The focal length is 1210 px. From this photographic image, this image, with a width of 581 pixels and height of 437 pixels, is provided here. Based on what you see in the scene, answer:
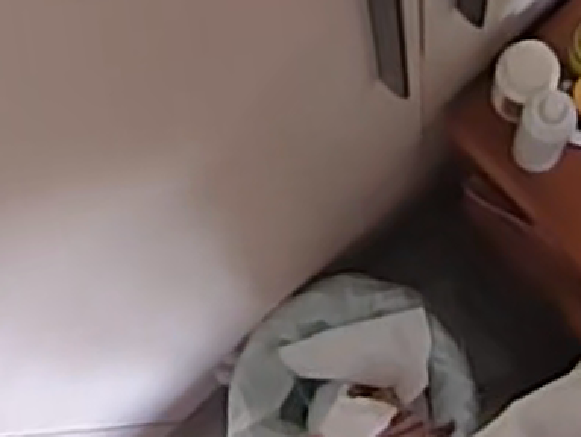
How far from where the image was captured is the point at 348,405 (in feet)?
4.217

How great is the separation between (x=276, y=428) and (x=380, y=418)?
155 mm

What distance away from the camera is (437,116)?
105.8 centimetres

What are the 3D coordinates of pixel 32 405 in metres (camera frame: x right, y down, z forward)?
(-0.175, 0.127, 0.830)

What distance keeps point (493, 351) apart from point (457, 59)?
3.870 ft

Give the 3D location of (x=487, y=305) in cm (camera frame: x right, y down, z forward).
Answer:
(33.5, 14.8, 204.1)

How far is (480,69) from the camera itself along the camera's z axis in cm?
101.7

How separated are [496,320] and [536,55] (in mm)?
1157

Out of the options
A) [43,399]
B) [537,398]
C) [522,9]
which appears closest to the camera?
[537,398]

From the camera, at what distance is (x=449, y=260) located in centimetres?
201.0

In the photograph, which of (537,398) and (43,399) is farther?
(43,399)

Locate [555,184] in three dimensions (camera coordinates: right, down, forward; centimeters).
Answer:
(23.4, -3.0, 106.0)

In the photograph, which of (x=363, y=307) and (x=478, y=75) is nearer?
(x=478, y=75)

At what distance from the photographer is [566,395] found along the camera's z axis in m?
0.559

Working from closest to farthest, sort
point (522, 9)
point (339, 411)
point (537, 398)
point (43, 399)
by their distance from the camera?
point (537, 398)
point (43, 399)
point (522, 9)
point (339, 411)

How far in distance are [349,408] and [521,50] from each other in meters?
0.470

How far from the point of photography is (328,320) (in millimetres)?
1308

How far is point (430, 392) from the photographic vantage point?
4.273 ft

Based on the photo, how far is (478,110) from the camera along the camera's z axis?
1.054m

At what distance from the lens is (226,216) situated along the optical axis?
83.1 centimetres

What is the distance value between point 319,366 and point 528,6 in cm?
50.4

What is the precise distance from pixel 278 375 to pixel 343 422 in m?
0.086

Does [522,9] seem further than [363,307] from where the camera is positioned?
No
